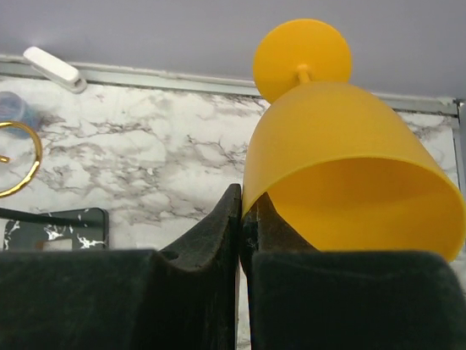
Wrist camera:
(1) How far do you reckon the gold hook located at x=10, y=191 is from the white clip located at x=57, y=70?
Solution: 37 centimeters
